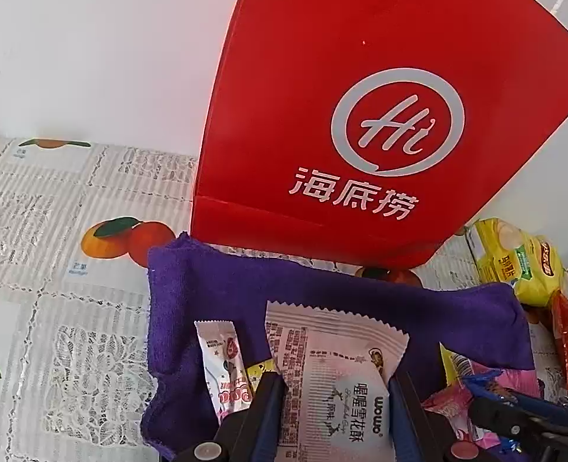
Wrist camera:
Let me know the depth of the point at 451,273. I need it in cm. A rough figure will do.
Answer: 38 cm.
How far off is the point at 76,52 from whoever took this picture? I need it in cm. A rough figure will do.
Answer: 26 cm.
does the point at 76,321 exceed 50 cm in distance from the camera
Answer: No.
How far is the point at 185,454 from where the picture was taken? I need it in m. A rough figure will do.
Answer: 0.07 m.
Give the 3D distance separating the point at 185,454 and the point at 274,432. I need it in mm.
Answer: 31 mm.
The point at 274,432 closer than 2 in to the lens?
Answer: No.
